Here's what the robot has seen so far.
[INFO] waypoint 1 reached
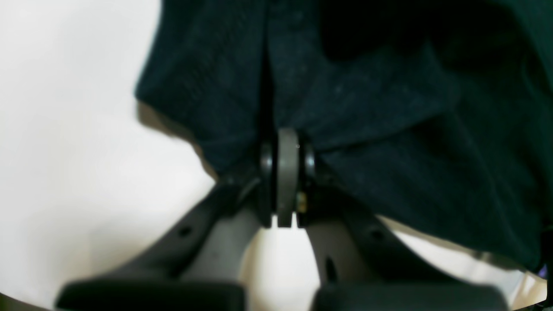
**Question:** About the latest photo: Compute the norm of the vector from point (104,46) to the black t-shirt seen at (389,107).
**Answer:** Roughly 14.7 centimetres.

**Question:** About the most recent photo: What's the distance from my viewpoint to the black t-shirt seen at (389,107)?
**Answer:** 13.5 centimetres.

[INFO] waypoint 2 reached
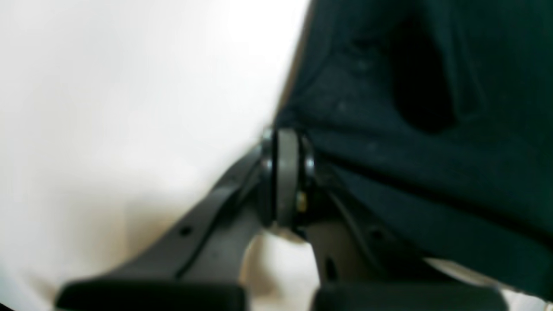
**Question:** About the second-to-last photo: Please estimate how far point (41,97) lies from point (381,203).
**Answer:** 18.9 centimetres or so.

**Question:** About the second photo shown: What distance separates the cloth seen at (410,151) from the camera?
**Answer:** Maybe 15.0 centimetres.

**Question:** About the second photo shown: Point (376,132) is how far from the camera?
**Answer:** Maybe 14.1 centimetres.

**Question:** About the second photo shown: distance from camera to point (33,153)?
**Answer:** I'd estimate 12.3 centimetres.

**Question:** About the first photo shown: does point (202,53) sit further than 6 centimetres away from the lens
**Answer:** Yep

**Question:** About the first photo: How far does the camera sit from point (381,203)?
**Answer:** 15.3 centimetres from the camera.

